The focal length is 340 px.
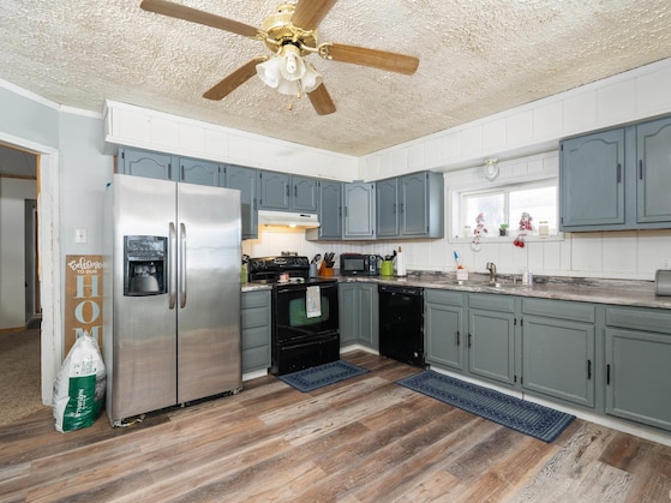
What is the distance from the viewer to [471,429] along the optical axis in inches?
91.0

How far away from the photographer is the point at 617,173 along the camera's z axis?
94.1 inches

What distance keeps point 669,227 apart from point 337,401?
8.74 feet

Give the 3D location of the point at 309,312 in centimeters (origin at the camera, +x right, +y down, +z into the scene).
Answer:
(-26, 63, 358)

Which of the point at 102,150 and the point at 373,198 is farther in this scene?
the point at 373,198

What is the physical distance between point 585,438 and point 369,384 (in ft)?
5.34

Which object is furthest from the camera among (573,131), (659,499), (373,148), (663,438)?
(373,148)

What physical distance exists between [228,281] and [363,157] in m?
2.55

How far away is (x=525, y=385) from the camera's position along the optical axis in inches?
104

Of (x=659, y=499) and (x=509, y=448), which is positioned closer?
(x=659, y=499)

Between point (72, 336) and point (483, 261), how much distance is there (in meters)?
3.91

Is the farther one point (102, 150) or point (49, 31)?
point (102, 150)

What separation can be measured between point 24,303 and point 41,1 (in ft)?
18.2

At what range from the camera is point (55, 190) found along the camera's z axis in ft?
9.87

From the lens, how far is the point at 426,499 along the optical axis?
5.51ft

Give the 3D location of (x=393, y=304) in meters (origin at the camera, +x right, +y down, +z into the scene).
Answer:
(0.63, 0.57, 3.71)

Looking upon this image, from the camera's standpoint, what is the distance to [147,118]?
3.07 metres

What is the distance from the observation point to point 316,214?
4226 mm

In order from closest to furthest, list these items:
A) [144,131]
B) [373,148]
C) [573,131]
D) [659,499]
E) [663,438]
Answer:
[659,499] → [663,438] → [573,131] → [144,131] → [373,148]

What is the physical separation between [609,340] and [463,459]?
49.3 inches

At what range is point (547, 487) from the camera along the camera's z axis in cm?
172

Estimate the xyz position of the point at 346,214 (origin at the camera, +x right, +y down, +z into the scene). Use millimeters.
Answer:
(154, -486, 4498)

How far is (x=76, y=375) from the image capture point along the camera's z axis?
8.14ft
